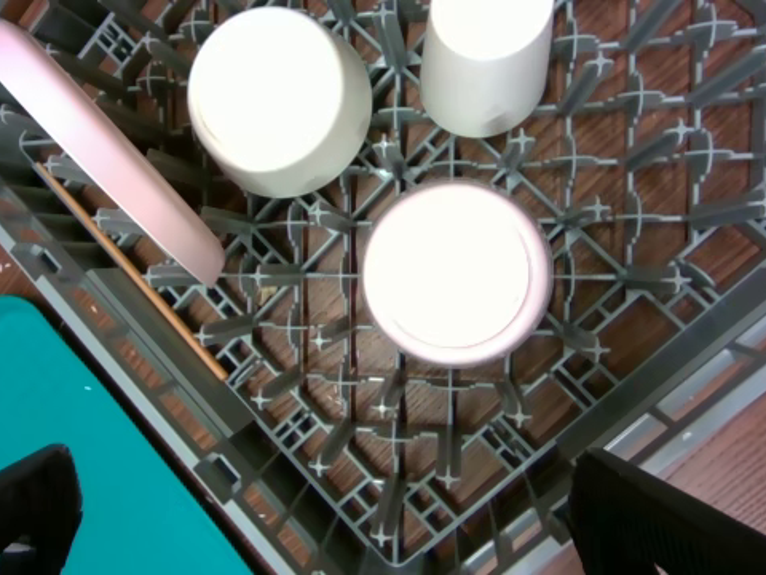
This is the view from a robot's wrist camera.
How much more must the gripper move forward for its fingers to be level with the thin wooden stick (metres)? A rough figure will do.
0.33 metres
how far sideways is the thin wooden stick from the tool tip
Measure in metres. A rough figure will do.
left: 0.20 metres
